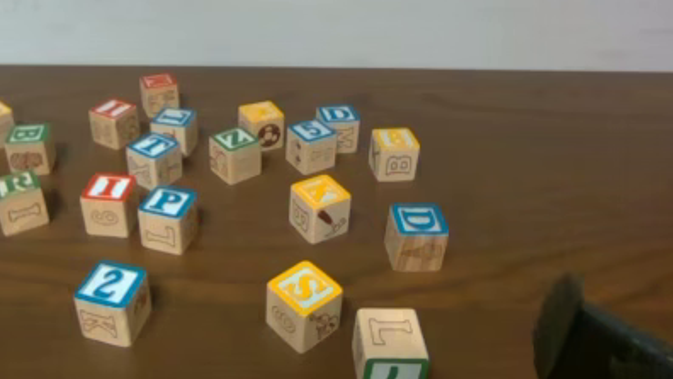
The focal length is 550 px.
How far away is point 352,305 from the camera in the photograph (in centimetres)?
32.5

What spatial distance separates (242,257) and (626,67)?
1.694 ft

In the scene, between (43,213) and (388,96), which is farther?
(388,96)

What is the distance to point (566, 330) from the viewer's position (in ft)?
0.31

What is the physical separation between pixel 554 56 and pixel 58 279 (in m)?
0.55

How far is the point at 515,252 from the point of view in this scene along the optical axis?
377 millimetres

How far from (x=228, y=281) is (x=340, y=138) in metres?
0.16

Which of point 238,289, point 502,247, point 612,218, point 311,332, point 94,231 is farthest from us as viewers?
point 612,218

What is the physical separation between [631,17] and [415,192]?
0.37 metres

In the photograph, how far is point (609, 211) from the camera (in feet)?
1.38

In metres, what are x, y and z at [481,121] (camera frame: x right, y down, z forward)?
(0.130, -0.063, 0.524)

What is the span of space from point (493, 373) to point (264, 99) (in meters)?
0.33

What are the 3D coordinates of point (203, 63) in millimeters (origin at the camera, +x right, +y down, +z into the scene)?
(-148, -140, 592)

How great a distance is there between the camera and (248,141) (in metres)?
0.41

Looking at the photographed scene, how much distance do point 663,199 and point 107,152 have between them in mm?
426

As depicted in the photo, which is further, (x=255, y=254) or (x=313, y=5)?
(x=313, y=5)

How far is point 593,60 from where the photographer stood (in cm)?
64.3

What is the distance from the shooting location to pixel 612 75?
634mm

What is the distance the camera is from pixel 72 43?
55.9 centimetres

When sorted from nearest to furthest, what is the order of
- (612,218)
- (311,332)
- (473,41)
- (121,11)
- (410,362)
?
(410,362)
(311,332)
(612,218)
(121,11)
(473,41)

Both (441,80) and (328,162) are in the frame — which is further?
(441,80)

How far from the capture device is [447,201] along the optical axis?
1.371 feet

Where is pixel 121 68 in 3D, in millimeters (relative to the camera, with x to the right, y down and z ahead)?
(-237, -133, 576)
